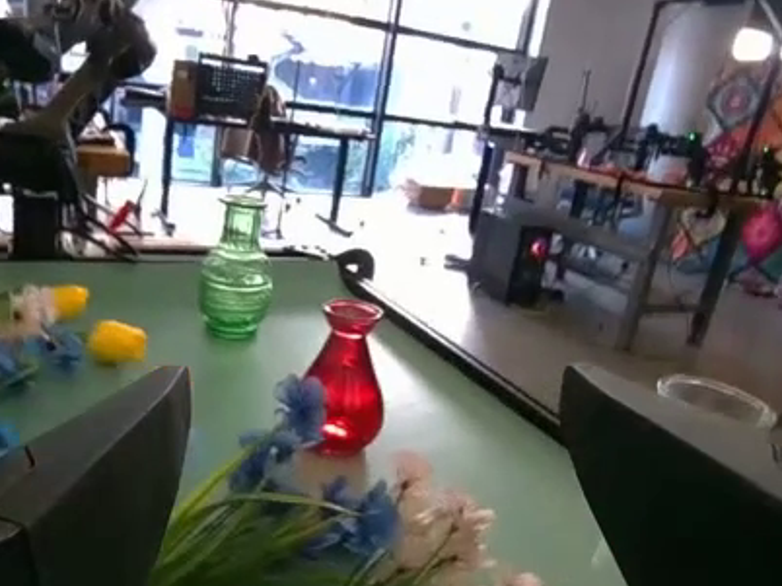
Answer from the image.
The Euclidean distance from the gripper fingertips to the red vase @ column 341, row 366 is 34.1 cm.
